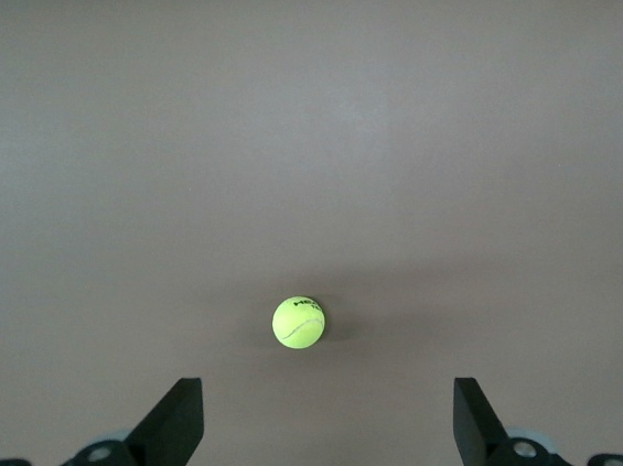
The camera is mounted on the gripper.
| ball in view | Y |
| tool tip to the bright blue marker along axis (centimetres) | Bright blue marker not visible |
